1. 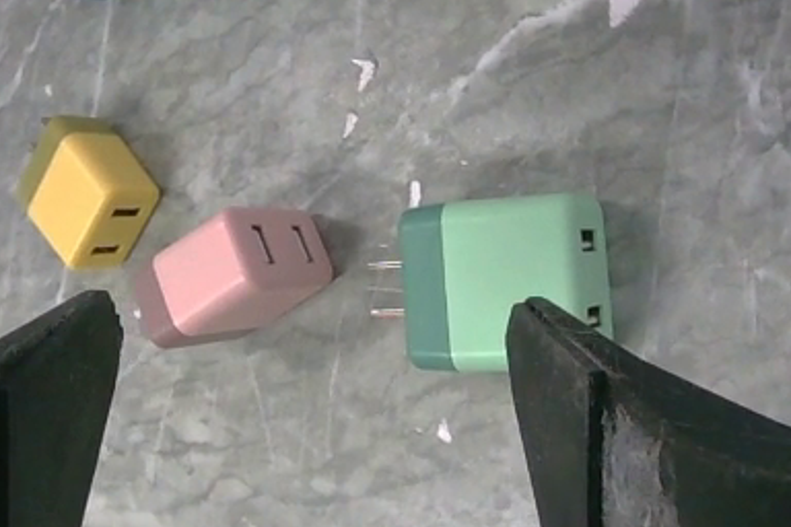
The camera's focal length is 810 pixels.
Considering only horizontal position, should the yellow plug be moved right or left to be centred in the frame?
right
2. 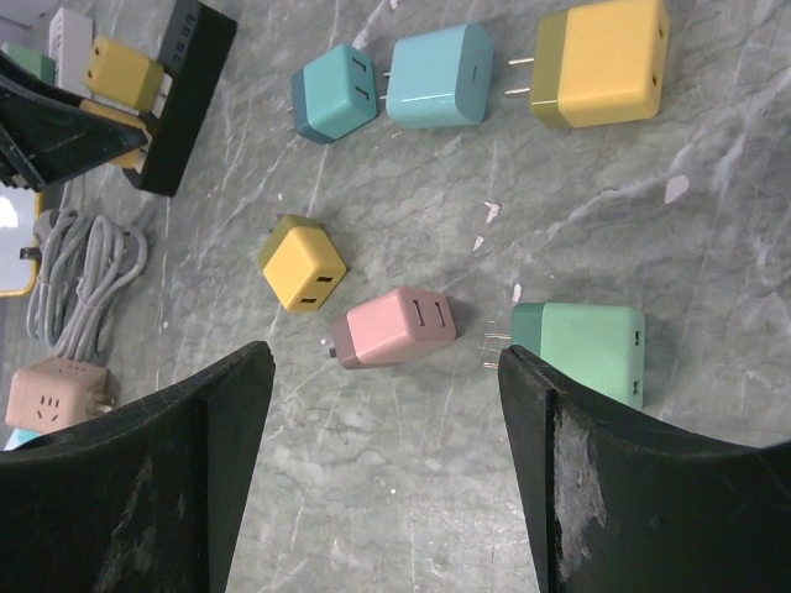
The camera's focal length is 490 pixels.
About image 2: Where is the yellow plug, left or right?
right
